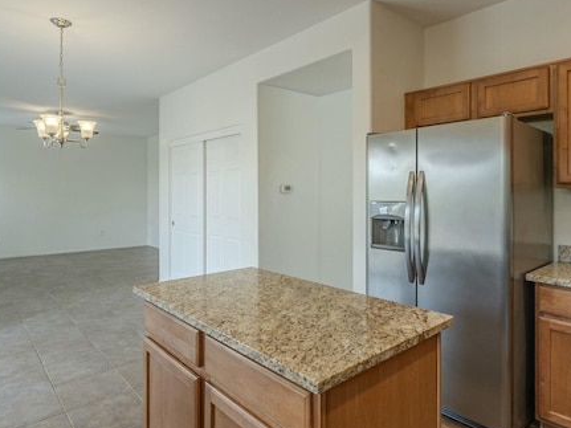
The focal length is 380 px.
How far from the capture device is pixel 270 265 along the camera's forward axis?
3.82m

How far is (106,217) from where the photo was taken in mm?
9021

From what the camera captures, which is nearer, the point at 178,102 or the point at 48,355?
the point at 48,355

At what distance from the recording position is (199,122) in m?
4.61

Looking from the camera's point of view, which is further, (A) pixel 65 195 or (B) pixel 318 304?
(A) pixel 65 195

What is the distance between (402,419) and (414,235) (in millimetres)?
1261

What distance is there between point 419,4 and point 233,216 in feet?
8.70

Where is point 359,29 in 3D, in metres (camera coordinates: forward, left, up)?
(2.72, -0.54, 1.35)

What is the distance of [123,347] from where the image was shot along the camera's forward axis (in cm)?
348

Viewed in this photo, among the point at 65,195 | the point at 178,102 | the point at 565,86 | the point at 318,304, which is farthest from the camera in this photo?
the point at 65,195

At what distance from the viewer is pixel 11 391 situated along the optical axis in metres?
2.74

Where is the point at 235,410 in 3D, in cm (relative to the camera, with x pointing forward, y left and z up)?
(129, 16, -63)

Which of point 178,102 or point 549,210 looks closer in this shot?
point 549,210

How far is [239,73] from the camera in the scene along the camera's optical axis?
12.9 feet

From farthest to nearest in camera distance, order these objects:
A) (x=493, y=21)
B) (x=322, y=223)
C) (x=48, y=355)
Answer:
(x=322, y=223) > (x=48, y=355) > (x=493, y=21)

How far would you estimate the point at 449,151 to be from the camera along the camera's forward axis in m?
2.19

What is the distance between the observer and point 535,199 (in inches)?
89.7

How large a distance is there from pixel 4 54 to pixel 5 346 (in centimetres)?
273

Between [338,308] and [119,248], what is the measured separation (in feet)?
28.4

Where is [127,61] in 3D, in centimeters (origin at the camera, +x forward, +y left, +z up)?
(389, 164, 159)

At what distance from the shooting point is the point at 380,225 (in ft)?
8.52

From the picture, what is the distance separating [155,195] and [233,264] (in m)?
5.87

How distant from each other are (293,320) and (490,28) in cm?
264
